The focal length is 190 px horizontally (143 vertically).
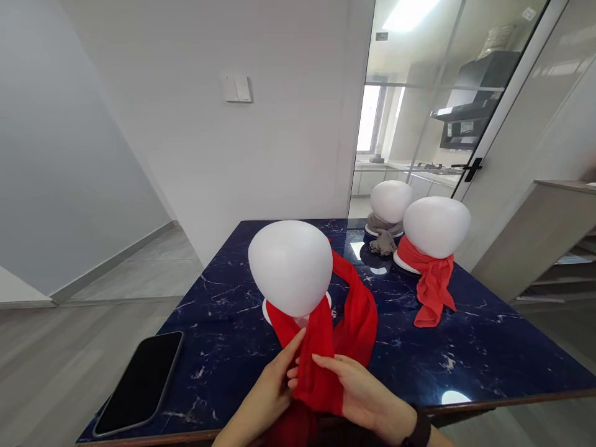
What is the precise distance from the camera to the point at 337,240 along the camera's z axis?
742 millimetres

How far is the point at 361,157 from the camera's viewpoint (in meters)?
2.995

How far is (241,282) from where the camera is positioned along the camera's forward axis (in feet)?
1.876

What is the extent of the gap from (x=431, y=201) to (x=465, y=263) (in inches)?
47.61

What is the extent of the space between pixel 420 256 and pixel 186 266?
1.974 metres

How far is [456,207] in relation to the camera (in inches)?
17.70

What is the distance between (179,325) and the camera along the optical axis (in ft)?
1.517

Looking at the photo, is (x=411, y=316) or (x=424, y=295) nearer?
(x=411, y=316)

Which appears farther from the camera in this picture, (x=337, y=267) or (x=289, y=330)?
(x=337, y=267)

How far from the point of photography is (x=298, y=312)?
333mm

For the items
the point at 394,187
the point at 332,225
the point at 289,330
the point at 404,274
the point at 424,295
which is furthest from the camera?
the point at 332,225

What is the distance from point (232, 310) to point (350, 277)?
315mm

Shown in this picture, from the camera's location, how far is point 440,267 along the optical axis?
0.468 meters

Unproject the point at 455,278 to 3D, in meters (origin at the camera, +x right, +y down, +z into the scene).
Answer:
(0.469, 0.219, 0.517)

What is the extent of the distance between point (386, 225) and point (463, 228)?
0.925ft

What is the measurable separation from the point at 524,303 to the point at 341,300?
1.504 metres

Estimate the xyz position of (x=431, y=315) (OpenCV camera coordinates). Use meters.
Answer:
(0.301, 0.277, 0.399)

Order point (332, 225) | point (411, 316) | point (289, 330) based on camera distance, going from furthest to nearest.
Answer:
point (332, 225)
point (411, 316)
point (289, 330)

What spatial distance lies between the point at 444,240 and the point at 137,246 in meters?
2.637

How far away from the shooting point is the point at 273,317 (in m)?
0.396

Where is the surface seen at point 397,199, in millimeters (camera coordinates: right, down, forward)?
(362, -117, 662)

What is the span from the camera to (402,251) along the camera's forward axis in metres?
0.565

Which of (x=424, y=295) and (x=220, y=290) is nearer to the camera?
(x=424, y=295)
